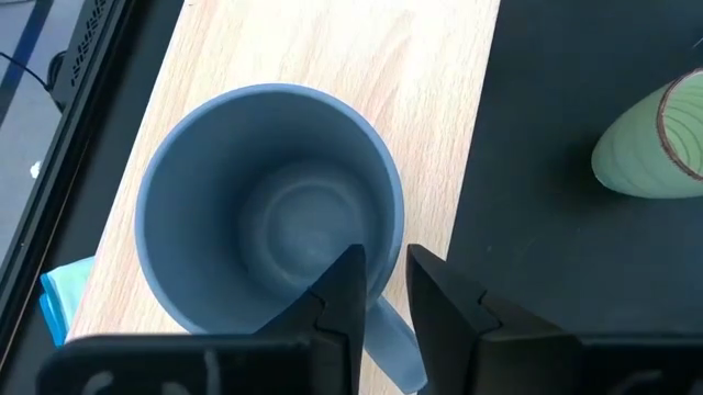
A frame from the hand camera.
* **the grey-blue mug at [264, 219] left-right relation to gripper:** left
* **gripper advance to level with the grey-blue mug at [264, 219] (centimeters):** 6.1
